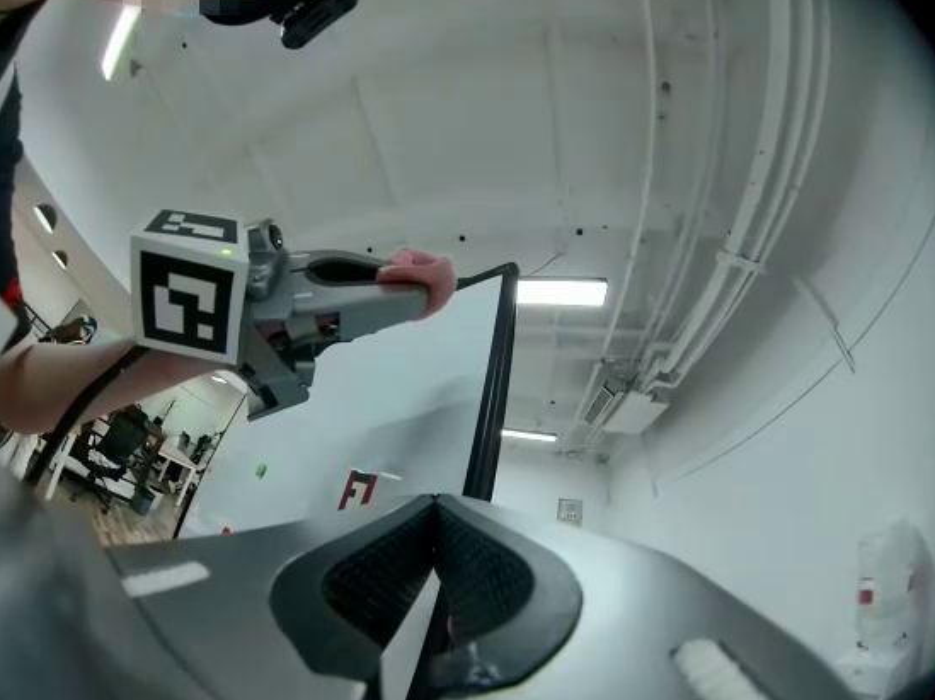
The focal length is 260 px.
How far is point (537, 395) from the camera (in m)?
3.774
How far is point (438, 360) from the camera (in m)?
0.343
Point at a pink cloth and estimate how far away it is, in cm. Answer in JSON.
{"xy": [416, 268], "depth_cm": 18.7}
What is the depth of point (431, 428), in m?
0.278
